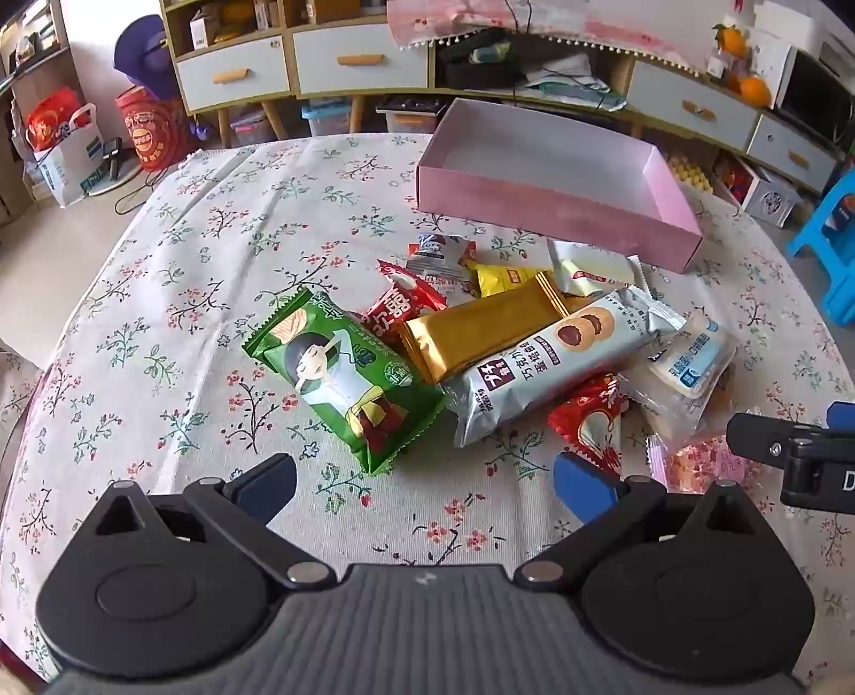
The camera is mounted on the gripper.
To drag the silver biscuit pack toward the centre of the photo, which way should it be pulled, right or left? left
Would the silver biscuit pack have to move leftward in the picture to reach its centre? yes
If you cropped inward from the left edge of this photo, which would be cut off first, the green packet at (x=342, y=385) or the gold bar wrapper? the green packet
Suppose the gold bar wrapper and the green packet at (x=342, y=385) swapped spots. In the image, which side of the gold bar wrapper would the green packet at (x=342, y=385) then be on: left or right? right
